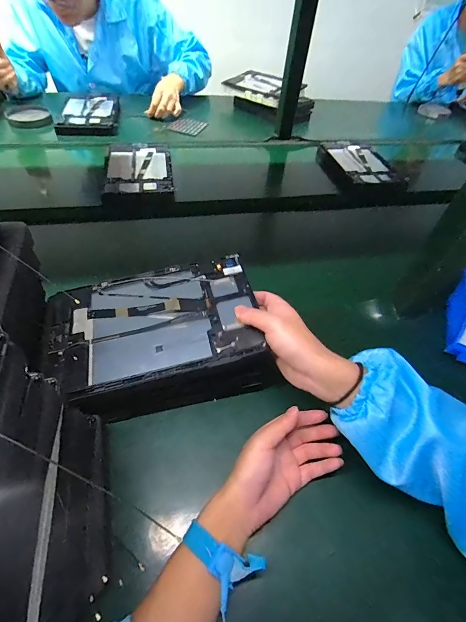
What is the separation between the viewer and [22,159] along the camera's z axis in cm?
101.9

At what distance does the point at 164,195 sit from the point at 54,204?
0.672 m

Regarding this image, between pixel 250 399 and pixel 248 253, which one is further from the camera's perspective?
pixel 248 253

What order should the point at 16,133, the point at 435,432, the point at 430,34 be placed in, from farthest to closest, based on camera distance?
the point at 430,34 → the point at 16,133 → the point at 435,432

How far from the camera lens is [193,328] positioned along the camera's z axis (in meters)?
0.354

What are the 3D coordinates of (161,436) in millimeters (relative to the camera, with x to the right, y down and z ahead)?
(-84, 146, 366)

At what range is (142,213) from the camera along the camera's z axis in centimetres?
71.6

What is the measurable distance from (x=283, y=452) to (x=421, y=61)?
1.951 metres

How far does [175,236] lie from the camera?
77.0 centimetres

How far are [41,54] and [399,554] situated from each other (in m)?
1.654

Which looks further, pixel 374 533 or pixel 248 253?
pixel 248 253

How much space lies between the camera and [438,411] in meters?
0.292

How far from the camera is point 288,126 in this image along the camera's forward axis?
3.188 feet

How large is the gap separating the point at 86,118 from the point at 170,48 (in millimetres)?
533

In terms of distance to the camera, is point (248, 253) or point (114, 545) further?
point (248, 253)

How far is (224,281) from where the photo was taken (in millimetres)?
398

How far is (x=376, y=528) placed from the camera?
0.351 m

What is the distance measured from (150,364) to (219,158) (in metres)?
1.009

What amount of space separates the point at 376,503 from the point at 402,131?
61.04 inches

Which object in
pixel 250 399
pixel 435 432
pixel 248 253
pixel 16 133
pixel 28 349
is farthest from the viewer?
pixel 16 133

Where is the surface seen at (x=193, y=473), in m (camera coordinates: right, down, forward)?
(-0.046, 0.187, 0.362)

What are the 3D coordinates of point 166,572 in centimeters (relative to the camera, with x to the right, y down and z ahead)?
(-5.7, 22.5, 27.0)

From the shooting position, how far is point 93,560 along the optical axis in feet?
0.905
